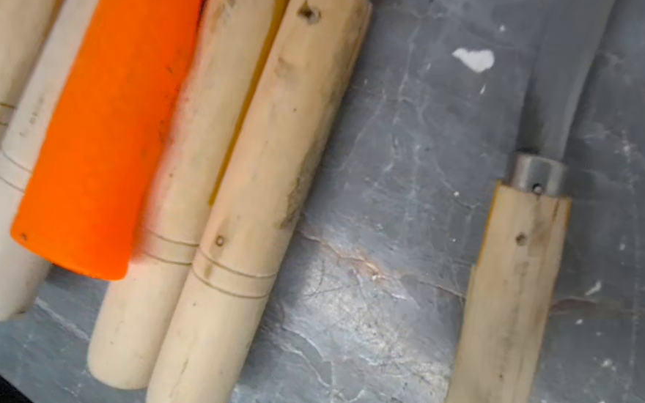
Q1. depth check: the point at (271, 350) vs the lone sickle at (496, 343), which is farther
Tell me briefly.
A1. Looks like the point at (271, 350).

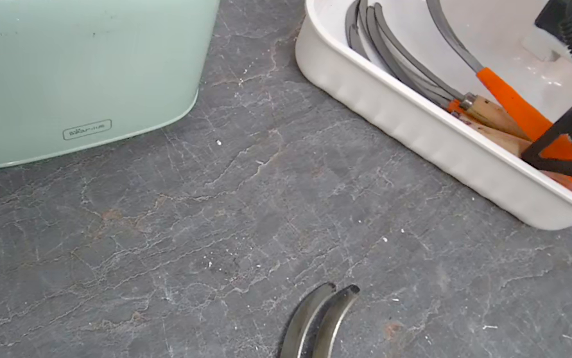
Q2. depth check: the point at (255, 327) vs the point at (414, 250), which is farther
Tell me briefly.
A2. Looks like the point at (414, 250).

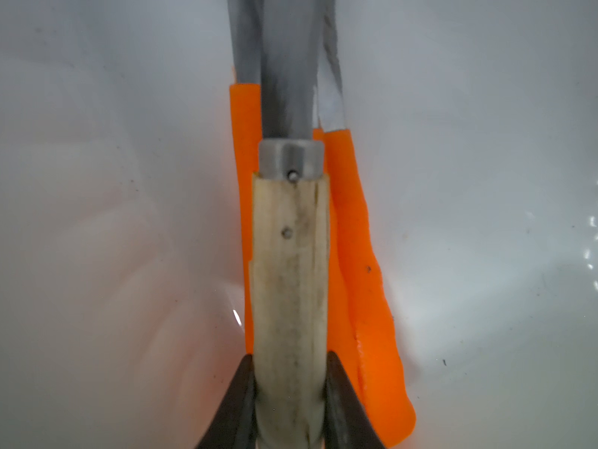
Q3. depth check: the point at (147, 57) vs the point at (428, 317), which is farther
Tell me briefly.
A3. Looks like the point at (428, 317).

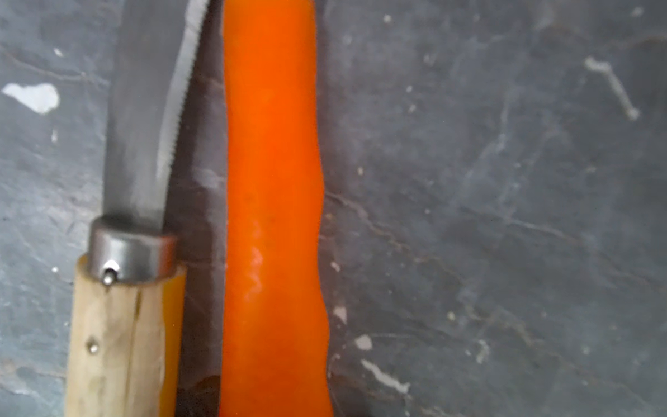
Q4. depth check: the point at (451, 364) vs the point at (167, 10), which is farther
Tell me briefly.
A4. Looks like the point at (451, 364).

